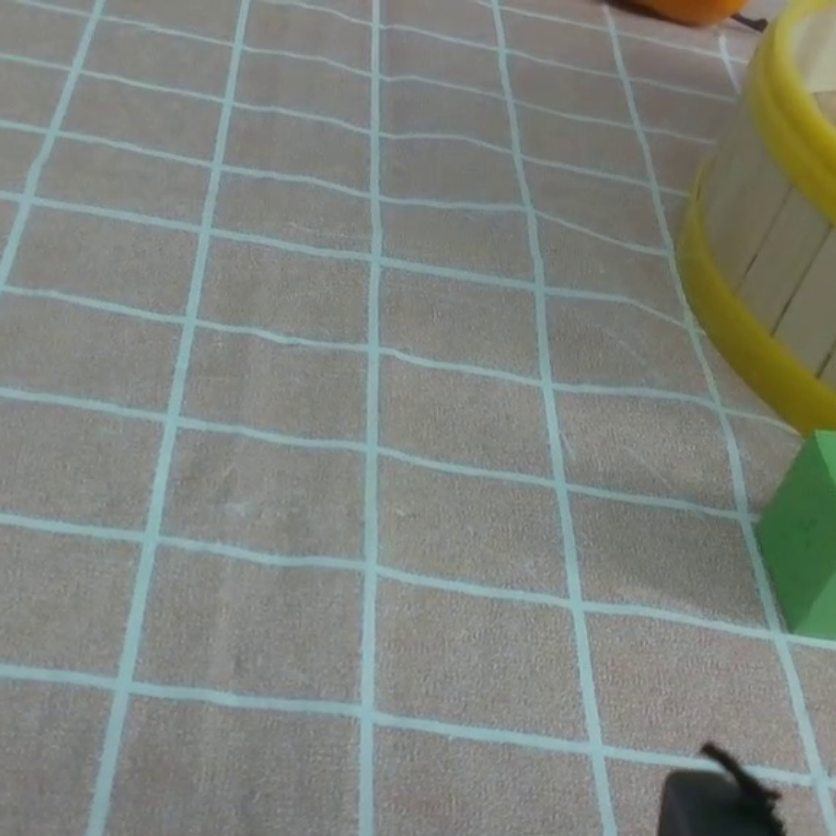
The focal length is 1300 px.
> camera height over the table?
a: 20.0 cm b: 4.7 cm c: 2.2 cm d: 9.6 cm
a
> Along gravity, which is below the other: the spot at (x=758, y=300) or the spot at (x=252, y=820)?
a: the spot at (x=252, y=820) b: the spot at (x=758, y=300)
a
